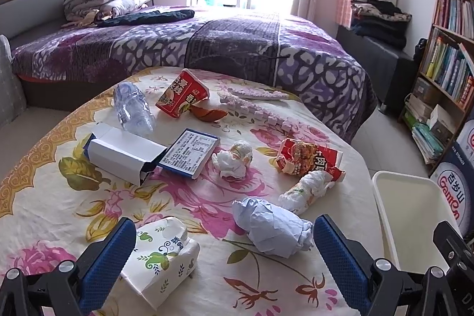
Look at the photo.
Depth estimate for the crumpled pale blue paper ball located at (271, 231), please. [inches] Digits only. 8.1
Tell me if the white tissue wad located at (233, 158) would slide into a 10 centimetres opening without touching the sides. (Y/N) Y
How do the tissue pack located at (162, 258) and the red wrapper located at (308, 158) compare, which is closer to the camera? tissue pack
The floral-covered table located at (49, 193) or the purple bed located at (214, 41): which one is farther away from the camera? purple bed
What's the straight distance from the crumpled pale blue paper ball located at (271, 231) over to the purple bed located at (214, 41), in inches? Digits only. 22.1
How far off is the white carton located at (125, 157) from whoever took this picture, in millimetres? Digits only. 278
